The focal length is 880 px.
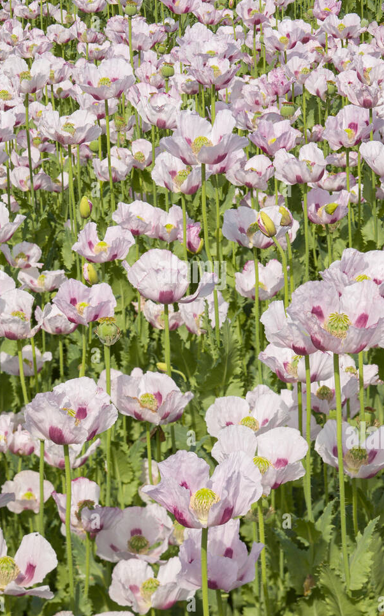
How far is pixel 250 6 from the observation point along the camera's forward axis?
20.6 ft

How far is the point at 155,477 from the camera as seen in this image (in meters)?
2.41

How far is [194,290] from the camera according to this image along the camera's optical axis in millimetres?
3793

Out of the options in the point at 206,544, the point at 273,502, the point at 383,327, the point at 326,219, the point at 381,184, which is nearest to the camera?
the point at 206,544

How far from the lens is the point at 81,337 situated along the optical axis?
3.23m

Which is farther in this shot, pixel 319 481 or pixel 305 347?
pixel 319 481

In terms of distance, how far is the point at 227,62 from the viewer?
4.24 m

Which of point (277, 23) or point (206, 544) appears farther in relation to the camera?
point (277, 23)

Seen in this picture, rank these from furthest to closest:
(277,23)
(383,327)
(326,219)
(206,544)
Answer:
(277,23) > (326,219) > (383,327) > (206,544)

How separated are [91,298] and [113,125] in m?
2.80

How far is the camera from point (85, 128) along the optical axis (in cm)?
419

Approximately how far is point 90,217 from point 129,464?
87.7 inches

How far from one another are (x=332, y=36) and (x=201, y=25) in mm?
1122

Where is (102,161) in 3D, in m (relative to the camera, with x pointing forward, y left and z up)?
(4.59, 0.47, 0.77)

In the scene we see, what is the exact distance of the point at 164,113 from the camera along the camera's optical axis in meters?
4.19

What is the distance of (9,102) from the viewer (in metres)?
4.69

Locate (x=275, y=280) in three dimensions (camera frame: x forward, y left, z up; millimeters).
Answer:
(3222, -306, 101)

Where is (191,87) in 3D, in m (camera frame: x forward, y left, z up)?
(4.95, 0.00, 1.24)

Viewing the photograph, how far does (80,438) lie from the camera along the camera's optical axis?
1969 millimetres

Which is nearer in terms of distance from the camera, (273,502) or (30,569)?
(30,569)

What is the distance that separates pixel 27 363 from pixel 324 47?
373 centimetres

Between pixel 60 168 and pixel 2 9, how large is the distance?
3.55 meters

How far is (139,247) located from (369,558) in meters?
2.40
